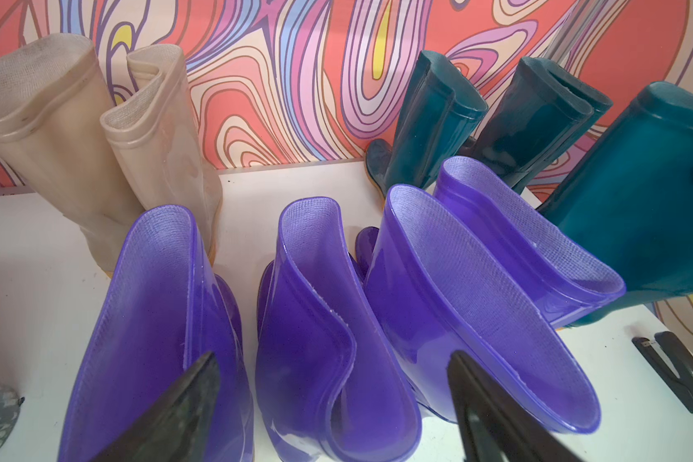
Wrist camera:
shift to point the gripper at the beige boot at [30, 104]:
24 cm to the left, 6 cm up
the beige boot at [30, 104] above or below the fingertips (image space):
above
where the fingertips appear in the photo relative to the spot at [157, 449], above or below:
above
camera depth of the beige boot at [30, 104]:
22 cm
